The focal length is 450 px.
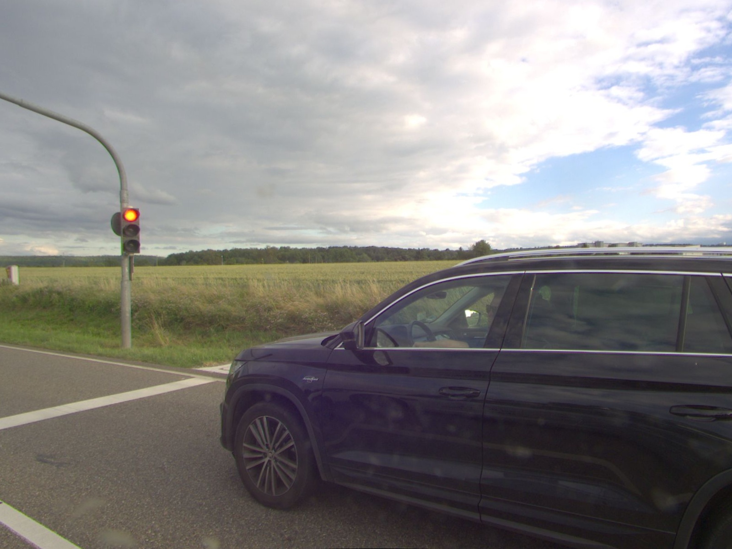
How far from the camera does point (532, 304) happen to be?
2.30 meters

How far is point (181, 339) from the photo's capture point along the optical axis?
14.2 meters

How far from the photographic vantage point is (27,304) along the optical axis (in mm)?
22167

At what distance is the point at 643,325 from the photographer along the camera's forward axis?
6.97 feet

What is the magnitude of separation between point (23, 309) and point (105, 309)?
24.0ft

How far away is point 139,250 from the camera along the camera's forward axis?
11650 mm

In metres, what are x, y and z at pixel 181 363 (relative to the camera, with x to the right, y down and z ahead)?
(-3.59, 1.66, 8.78)

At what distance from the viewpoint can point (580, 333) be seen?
2.11m

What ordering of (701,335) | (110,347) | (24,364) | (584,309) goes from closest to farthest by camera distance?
(701,335) → (584,309) → (24,364) → (110,347)

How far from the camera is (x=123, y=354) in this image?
9774mm

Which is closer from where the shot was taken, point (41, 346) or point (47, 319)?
point (41, 346)

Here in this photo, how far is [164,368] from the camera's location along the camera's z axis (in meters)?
8.42

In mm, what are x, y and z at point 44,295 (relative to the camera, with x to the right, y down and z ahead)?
(-15425, 967, 21826)

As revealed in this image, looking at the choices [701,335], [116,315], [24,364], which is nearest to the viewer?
[701,335]

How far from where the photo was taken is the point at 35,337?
43.1ft

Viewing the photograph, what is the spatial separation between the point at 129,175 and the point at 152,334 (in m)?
5.39

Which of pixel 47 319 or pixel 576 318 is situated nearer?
pixel 576 318

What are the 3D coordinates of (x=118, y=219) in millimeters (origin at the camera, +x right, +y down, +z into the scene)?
(-6336, -1346, 11651)

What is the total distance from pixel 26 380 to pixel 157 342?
512cm

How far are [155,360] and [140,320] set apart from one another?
8024mm

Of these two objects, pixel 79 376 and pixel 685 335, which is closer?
pixel 685 335

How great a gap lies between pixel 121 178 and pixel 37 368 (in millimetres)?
5167

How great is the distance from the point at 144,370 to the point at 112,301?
1197 cm
